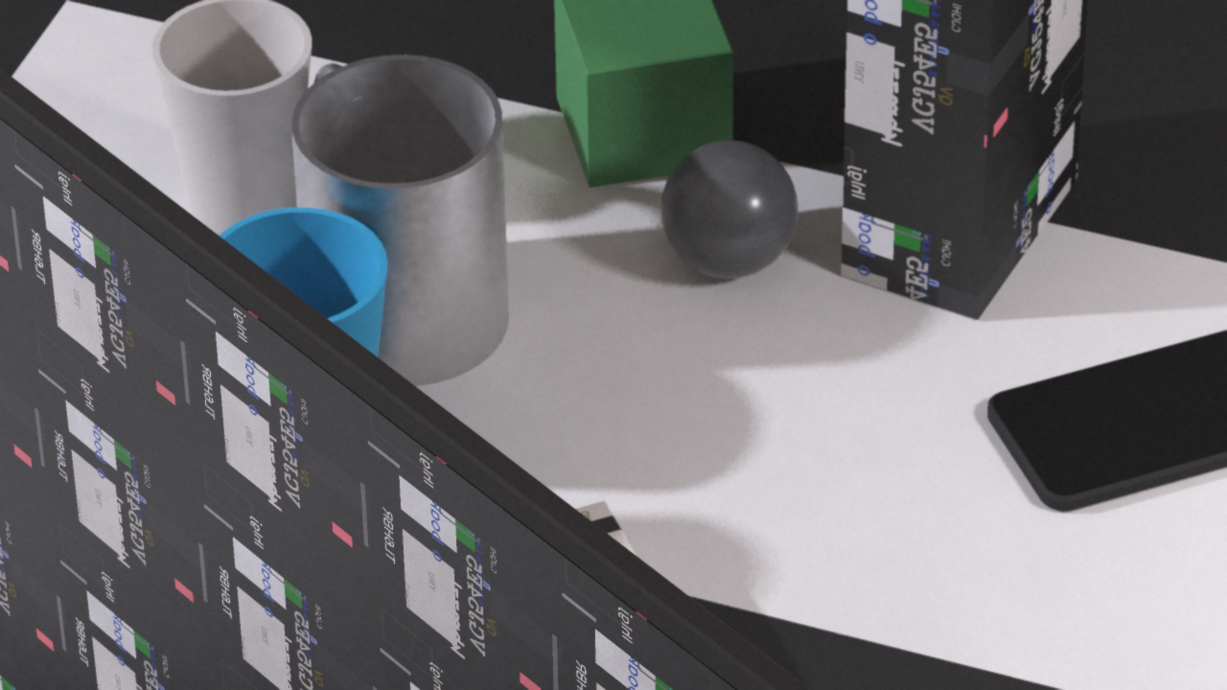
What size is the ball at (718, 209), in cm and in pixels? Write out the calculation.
Actual size ~ 5.6 cm
Edges: (660, 209), (798, 209)
Size in the image = 798 - 660 = 138 px
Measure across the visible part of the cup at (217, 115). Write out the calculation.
Actual size ~ 5.6 cm
Edges: (171, 127), (301, 95)
Size in the image = sqrt((301 - 171)**2 + (127 - 95)**2) = 134 px
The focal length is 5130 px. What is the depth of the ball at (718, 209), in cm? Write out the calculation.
Distance = focal length * actual size / size in the image = 5130 * 5.6 / 138 = 208.2 cm
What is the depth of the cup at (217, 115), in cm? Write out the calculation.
Distance = focal length * actual size / size in the image = 5130 * 5.6 / 134 = 214.4 cm
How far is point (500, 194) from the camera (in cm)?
204.7
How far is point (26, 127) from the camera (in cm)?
144.0
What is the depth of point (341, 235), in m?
2.017
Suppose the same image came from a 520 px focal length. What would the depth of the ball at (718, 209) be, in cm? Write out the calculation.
Distance = focal length * actual size / size in the image = 520 * 5.6 / 138 = 21.1 cm
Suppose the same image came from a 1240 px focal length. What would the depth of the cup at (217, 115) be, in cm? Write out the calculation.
Distance = focal length * actual size / size in the image = 1240 * 5.6 / 134 = 51.8 cm
